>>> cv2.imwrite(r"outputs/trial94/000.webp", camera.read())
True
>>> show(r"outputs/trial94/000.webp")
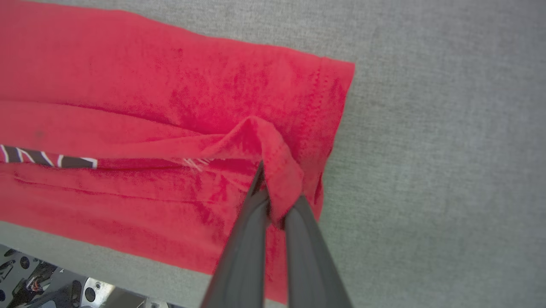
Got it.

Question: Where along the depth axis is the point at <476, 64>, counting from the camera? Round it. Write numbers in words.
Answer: eleven centimetres

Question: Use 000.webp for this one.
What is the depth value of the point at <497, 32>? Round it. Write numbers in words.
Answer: eleven centimetres

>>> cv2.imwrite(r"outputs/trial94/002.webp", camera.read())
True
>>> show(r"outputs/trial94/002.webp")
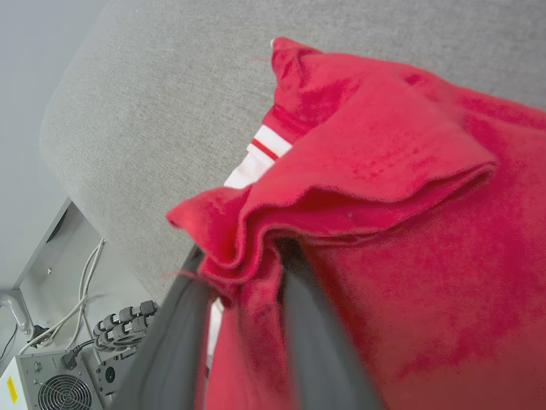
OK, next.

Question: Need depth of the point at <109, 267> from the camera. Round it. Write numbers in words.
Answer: seventy-five centimetres

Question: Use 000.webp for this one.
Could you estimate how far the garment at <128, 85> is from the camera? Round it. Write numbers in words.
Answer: twelve centimetres

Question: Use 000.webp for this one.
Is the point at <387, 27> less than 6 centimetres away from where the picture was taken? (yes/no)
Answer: no

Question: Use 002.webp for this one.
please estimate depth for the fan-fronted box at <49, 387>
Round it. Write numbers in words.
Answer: fifty-five centimetres

